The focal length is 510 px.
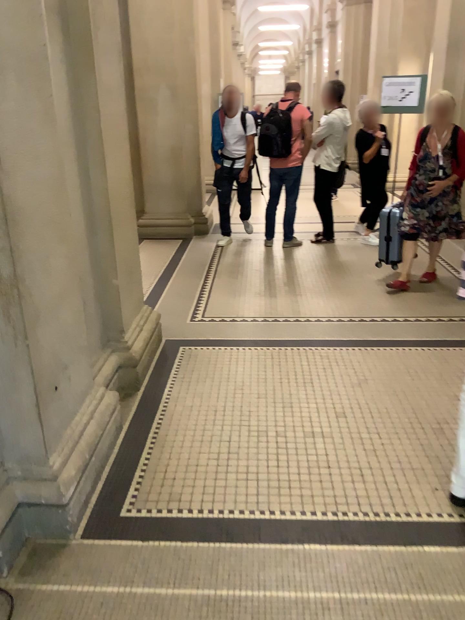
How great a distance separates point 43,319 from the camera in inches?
72.0

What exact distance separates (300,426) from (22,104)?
72.4 inches

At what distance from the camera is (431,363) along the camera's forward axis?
3178 millimetres

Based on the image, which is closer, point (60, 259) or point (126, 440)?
point (60, 259)

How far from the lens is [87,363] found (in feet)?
7.71

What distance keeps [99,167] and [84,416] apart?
4.07 ft

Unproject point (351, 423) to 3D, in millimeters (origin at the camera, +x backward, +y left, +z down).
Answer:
(-2562, -586, 576)

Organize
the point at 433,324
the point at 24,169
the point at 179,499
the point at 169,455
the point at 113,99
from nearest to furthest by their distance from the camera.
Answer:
the point at 24,169
the point at 179,499
the point at 169,455
the point at 113,99
the point at 433,324

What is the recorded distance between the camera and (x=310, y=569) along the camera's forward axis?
1752 mm

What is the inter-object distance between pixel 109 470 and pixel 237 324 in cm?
173

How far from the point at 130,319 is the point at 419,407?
172 cm

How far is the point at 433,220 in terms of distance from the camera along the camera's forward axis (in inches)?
170

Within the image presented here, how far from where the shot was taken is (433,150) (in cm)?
410

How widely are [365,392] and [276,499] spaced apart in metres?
1.00

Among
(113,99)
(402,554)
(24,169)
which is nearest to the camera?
(24,169)

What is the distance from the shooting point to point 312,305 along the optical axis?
4.12 m

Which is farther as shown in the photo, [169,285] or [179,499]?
[169,285]

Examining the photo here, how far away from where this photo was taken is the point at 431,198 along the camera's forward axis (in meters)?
4.26

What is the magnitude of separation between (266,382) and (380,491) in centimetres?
102

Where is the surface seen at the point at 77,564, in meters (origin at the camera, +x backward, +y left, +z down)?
(-1.78, 0.54, 0.89)

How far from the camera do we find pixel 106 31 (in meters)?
2.53

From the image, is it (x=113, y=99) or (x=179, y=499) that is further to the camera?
(x=113, y=99)

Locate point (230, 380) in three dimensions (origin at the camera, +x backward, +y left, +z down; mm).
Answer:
(-3012, 20, 422)
